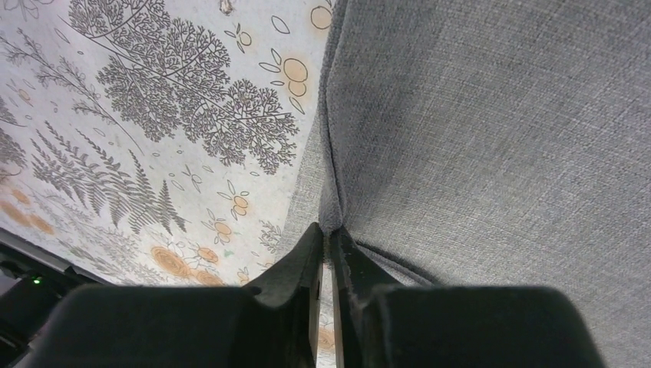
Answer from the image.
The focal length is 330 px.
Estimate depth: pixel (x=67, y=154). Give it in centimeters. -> About 24.3cm
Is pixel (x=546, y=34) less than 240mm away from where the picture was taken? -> Yes
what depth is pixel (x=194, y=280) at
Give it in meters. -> About 0.296m
